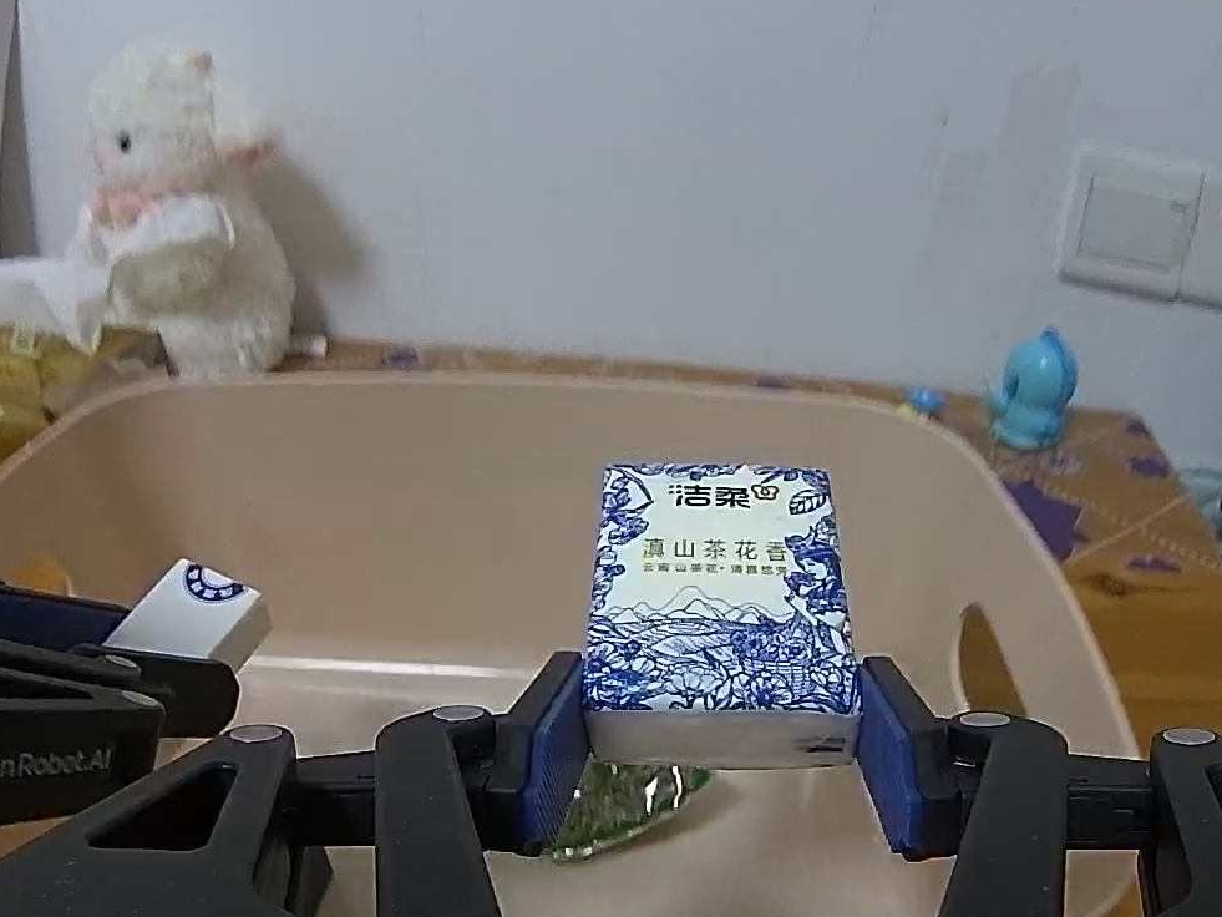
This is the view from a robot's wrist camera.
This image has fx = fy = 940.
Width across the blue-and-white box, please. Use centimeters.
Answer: 4.0 centimetres.
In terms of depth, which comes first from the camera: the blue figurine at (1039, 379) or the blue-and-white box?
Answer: The blue-and-white box.
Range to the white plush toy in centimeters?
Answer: 46.3 centimetres.
